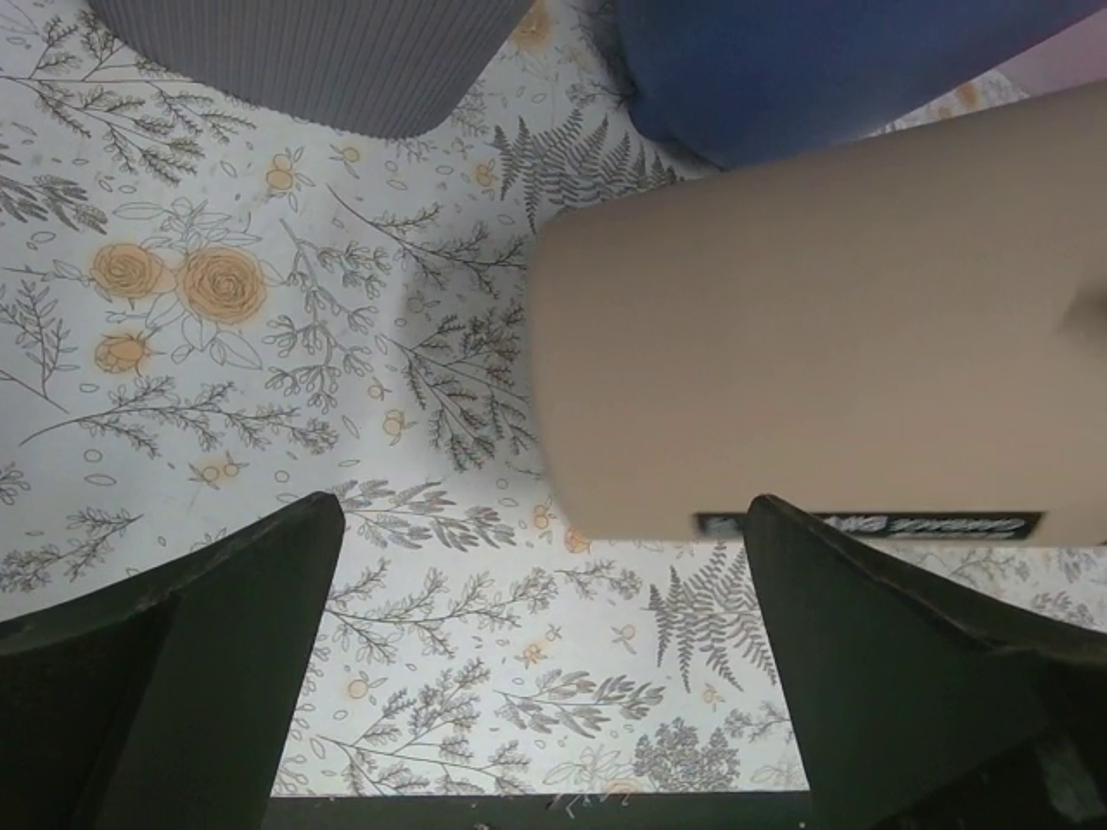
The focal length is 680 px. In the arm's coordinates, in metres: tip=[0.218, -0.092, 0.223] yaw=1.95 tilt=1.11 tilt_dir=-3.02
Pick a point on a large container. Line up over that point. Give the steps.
Large container: pixel (855, 332)
Where the gripper would land: (351, 527)
Gap right in the image ≈ 0.117 m
Gap up in the image ≈ 0.060 m
Image right, in the arm's axes = (cos(yaw), sin(yaw)) = (cos(1.95), sin(1.95)) = (-0.370, 0.929)
Image up, in the arm's axes = (-sin(yaw), cos(yaw)) = (-0.929, -0.370)
Move = gap right × image right + gap up × image up = 0.117 × (-0.370, 0.929) + 0.060 × (-0.929, -0.370) = (-0.099, 0.086) m
Target = tip + move = (0.218, -0.092) + (-0.099, 0.086) = (0.119, -0.006) m
Distance to move = √((-0.099)² + 0.086²) = 0.131 m
Lined up to begin with (within 0.02 m)? 0.131 ≥ 0.02, so no
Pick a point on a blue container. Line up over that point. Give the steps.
Blue container: pixel (748, 82)
Where the gripper would land: (351, 527)
Gap right in the image ≈ 0.192 m
Gap up in the image ≈ 0.255 m
Image right, in the arm's axes = (cos(yaw), sin(yaw)) = (cos(1.95), sin(1.95)) = (-0.370, 0.929)
Image up, in the arm's axes = (-sin(yaw), cos(yaw)) = (-0.929, -0.370)
Move = gap right × image right + gap up × image up = 0.192 × (-0.370, 0.929) + 0.255 × (-0.929, -0.370) = (-0.308, 0.084) m
Target = tip + move = (0.218, -0.092) + (-0.308, 0.084) = (-0.090, -0.008) m
Distance to move = √((-0.308)² + 0.084²) = 0.319 m
Lined up to begin with (within 0.02 m)? 0.319 ≥ 0.02, so no
